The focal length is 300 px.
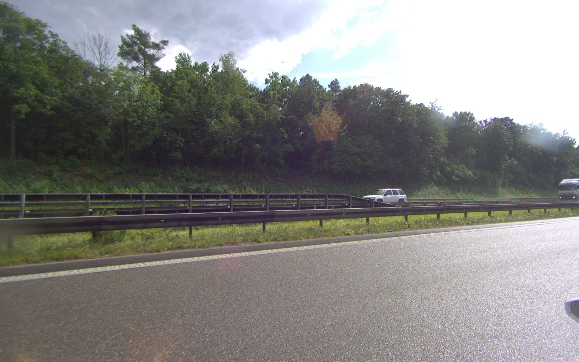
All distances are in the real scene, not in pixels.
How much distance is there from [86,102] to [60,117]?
2.73 meters

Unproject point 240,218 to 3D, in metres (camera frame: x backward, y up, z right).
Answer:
(-7.64, -0.88, -1.32)

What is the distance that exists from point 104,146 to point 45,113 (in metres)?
5.59

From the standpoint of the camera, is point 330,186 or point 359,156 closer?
point 330,186

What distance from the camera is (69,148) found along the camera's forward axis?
3302 centimetres

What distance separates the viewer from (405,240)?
25.1 ft

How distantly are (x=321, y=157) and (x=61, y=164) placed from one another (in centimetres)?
3101

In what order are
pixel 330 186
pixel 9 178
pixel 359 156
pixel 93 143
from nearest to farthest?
pixel 9 178
pixel 93 143
pixel 330 186
pixel 359 156

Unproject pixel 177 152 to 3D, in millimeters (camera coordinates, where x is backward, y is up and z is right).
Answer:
(-32385, 3191, -12451)

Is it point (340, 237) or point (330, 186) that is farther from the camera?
point (330, 186)

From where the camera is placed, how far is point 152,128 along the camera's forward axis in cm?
3154

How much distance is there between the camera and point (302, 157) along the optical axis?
4391 centimetres

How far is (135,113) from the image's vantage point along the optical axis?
117ft

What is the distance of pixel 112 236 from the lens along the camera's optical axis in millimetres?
6477

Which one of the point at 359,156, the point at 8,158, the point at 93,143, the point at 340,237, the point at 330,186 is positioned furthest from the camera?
the point at 359,156

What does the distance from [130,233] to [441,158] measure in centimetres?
6170

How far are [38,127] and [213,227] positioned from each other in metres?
30.3

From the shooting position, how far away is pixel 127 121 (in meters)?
32.9

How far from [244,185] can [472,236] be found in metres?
28.6

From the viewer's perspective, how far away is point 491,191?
6065cm

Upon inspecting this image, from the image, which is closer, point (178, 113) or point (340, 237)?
point (340, 237)

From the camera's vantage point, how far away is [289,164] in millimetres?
44088

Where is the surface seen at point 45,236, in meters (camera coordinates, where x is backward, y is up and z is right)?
(-6.59, -1.15, -5.46)
